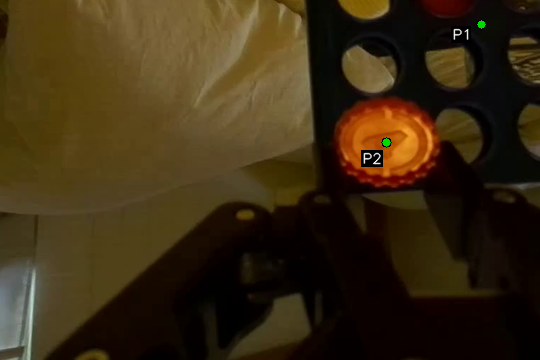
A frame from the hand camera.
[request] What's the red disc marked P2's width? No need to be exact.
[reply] about 3 centimetres
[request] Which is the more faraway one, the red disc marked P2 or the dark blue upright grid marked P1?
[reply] the dark blue upright grid
